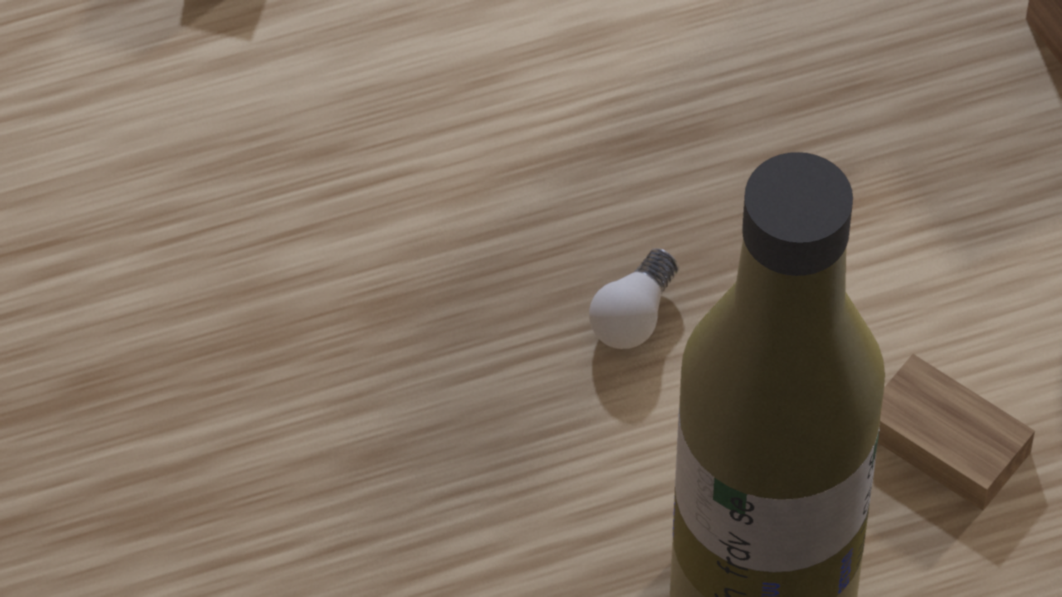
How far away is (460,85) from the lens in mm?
1488

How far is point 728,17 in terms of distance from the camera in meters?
1.503

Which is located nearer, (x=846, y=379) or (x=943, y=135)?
(x=846, y=379)

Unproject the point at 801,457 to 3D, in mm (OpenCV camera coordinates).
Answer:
(78, 46, 1248)

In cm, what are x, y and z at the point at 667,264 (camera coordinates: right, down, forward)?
(4.5, -1.1, 143.1)

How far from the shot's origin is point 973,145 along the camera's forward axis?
147.4 cm

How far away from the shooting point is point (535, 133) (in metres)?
1.477

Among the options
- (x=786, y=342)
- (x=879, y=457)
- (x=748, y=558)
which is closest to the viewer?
(x=786, y=342)

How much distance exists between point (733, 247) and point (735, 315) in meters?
0.224

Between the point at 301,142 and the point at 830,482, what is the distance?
289 mm

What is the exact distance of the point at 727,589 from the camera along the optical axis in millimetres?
1322

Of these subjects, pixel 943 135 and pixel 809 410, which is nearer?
pixel 809 410

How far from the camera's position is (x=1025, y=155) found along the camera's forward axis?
4.829 feet

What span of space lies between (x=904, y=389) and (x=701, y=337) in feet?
0.557

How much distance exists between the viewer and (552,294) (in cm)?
144.2

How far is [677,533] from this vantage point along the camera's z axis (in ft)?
4.367

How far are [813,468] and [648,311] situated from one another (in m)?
0.174
